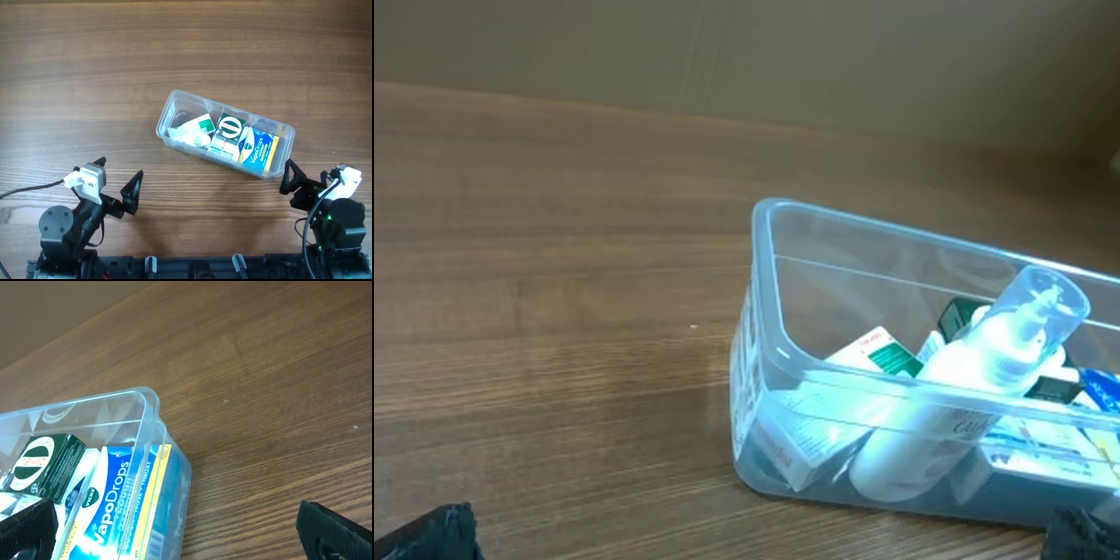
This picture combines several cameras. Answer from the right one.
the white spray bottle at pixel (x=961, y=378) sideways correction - Right: 9 centimetres.
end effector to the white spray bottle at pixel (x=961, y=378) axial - 15 centimetres.
